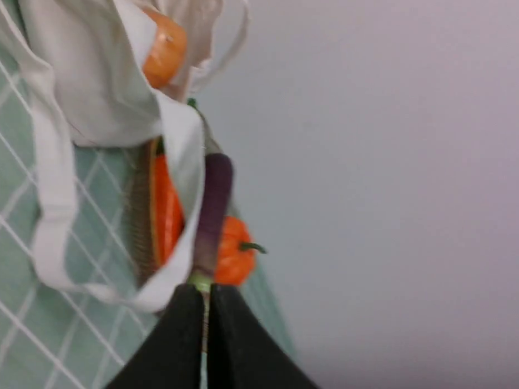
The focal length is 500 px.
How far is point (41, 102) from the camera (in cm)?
32.5
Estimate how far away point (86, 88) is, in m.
0.321
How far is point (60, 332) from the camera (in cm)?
31.9
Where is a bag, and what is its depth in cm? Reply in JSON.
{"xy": [90, 83], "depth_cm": 31.9}
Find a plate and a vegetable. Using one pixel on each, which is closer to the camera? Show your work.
Plate: at (140, 211), depth ≈ 42.8 cm
Vegetable: at (165, 48), depth ≈ 35.1 cm
Depths: 35.1 < 42.8
Closer: vegetable
